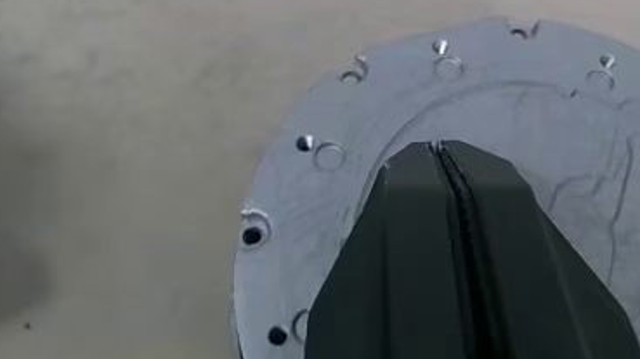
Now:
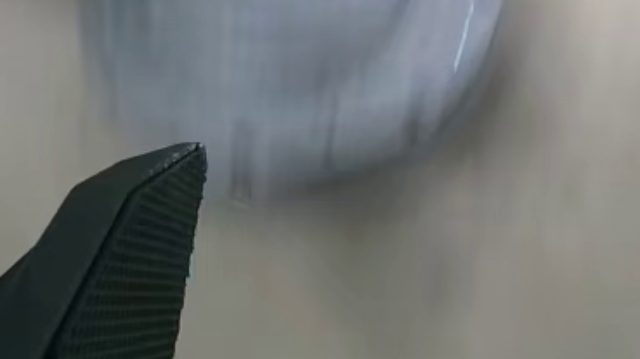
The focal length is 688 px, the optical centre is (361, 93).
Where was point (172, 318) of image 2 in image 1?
on the gripper
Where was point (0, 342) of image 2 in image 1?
on the gripper
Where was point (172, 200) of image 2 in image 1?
on the gripper
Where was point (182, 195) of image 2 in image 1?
on the gripper
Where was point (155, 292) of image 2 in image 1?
on the gripper
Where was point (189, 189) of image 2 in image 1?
on the gripper
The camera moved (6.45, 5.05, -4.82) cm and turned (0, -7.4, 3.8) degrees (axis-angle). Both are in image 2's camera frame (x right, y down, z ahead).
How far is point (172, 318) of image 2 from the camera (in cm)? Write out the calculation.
In image 1: it moves with the camera, so can't triangulate
Estimated depth ≈ 8.4 cm
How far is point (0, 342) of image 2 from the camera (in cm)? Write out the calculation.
In image 1: it moves with the camera, so can't triangulate
Estimated depth ≈ 5.7 cm
